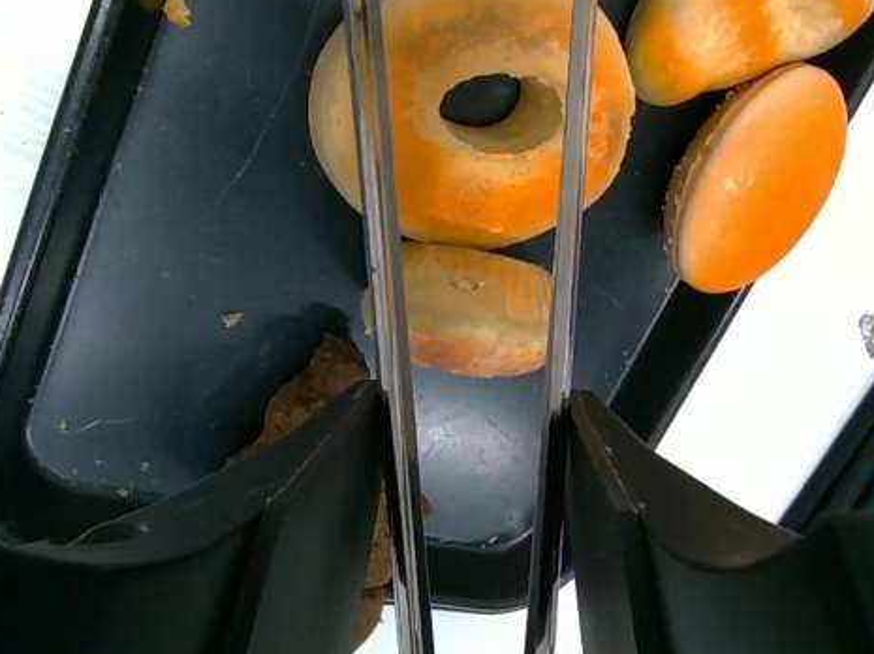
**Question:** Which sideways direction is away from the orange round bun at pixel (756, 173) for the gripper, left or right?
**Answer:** Left.

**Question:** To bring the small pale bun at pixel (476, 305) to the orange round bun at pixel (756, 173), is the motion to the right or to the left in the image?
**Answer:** Right.

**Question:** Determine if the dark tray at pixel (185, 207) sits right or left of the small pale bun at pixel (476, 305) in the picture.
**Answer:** Left.

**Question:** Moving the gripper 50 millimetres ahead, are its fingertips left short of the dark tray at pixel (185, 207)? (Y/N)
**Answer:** Y.

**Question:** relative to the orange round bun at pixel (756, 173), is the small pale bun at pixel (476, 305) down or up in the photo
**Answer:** Down.

